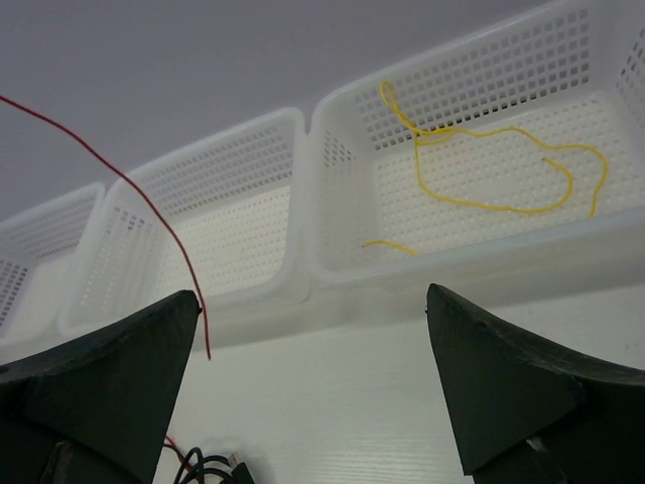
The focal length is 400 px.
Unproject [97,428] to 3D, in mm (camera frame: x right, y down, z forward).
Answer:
(-48, 39, 84)

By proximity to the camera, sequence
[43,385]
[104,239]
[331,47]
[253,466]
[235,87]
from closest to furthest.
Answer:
[43,385], [253,466], [331,47], [235,87], [104,239]

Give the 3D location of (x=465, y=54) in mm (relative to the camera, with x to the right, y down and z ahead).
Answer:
(150, -203, 422)

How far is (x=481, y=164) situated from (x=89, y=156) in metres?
0.565

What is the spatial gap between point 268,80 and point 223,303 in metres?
0.278

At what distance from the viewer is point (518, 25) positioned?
1.301 feet

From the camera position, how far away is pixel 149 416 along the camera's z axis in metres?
0.108

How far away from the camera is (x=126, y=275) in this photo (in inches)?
22.78

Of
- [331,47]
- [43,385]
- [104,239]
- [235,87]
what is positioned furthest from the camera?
[104,239]

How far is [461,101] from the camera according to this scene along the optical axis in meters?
0.458

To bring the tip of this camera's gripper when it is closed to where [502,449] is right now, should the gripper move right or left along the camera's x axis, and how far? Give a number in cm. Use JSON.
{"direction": "right", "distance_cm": 4.4}

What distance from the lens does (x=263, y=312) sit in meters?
0.490

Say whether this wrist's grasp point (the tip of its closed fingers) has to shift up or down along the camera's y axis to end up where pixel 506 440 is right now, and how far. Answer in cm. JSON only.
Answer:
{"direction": "down", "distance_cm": 2.3}

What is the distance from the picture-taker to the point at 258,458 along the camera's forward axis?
39.7cm

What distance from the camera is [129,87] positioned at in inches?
19.71

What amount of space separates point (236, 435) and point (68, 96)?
47.3 cm

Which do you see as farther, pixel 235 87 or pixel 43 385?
pixel 235 87

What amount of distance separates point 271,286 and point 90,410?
28.6 cm

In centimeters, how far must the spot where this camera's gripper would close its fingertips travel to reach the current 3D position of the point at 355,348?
27.9

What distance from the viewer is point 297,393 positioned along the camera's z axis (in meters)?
0.414

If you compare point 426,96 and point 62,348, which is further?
point 426,96

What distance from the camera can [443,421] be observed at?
339 mm

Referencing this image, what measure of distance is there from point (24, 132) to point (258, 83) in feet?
1.195

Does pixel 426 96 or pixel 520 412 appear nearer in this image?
pixel 520 412

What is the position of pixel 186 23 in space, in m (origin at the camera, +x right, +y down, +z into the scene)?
(-0.150, -0.241, 0.430)

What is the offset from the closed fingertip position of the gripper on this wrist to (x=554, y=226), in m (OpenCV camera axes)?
(0.167, -0.032, 0.128)

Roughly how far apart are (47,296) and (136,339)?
79.0cm
